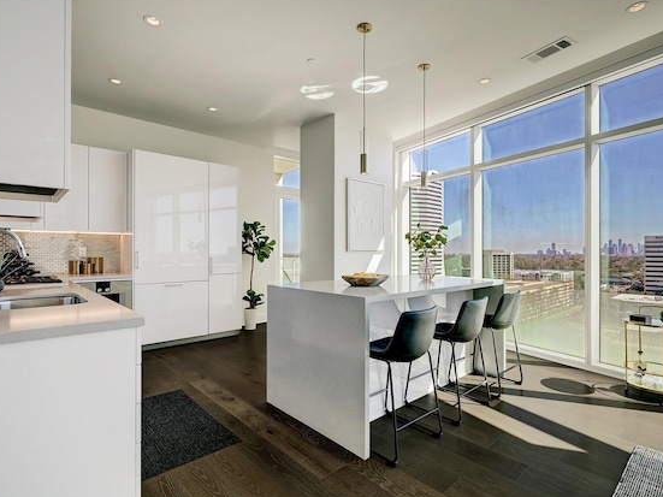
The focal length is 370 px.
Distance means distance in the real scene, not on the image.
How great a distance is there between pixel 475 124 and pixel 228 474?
4698mm

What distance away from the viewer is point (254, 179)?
606 centimetres

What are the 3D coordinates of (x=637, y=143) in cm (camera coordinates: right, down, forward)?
(288, -98, 348)

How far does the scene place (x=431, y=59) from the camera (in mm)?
3495

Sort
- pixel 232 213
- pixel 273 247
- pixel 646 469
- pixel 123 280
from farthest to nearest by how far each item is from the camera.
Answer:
pixel 273 247
pixel 232 213
pixel 123 280
pixel 646 469

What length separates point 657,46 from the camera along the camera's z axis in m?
3.22

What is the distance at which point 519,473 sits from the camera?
205 cm

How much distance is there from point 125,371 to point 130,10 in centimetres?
267

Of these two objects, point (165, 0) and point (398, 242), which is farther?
point (398, 242)

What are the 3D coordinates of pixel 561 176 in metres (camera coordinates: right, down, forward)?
(2.51, -0.79, 4.04)

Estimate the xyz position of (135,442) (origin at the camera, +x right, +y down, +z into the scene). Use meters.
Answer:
(-0.82, 0.81, 1.52)

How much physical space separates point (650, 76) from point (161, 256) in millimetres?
5374

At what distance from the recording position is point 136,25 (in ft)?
9.56

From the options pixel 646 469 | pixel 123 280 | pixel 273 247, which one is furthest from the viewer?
pixel 273 247

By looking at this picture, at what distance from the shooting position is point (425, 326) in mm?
2243

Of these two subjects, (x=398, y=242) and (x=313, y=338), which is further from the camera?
(x=398, y=242)

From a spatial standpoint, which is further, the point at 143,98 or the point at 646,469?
the point at 143,98

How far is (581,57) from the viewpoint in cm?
354

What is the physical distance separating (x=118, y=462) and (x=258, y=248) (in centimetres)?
424

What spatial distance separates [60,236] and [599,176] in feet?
19.6

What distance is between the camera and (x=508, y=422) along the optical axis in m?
2.63

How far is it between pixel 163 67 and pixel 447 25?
2649 millimetres

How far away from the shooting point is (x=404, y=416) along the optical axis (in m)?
2.75
